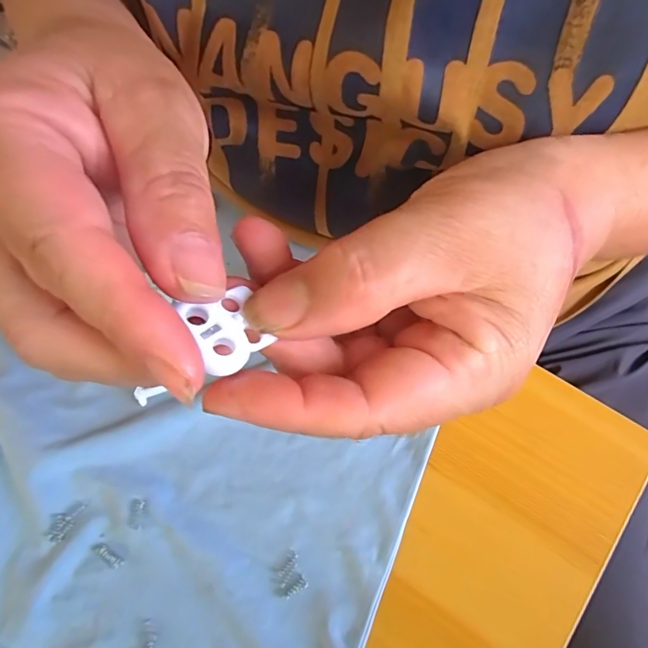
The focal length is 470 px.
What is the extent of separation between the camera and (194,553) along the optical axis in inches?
7.99

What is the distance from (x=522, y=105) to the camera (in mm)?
163

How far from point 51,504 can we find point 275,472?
0.331 ft

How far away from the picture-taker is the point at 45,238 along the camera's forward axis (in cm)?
10.4

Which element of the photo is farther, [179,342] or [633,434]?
[633,434]

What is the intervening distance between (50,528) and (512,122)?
0.252 metres

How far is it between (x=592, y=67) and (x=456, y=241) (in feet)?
0.279

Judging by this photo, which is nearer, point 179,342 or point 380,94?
point 179,342

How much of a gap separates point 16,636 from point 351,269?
8.42 inches

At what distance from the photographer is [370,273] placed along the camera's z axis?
0.118m

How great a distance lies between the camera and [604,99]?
0.156 m

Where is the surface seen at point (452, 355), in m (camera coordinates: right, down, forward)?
(0.033, 0.008, 0.119)

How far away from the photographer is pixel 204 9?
7.29 inches

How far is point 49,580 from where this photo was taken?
0.668ft

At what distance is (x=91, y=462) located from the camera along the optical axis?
0.219m

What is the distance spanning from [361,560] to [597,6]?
0.213 metres

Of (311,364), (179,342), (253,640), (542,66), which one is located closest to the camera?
(179,342)

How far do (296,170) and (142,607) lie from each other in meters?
0.201

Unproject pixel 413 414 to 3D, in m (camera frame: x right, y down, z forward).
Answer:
(0.023, 0.023, 0.118)

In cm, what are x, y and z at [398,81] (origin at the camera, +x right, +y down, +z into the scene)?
(2.5, -8.1, 16.4)

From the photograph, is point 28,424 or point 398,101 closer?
point 398,101

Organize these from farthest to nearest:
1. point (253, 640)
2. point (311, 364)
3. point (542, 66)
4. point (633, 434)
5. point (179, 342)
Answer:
point (633, 434) → point (253, 640) → point (542, 66) → point (311, 364) → point (179, 342)

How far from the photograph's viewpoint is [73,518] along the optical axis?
213 millimetres
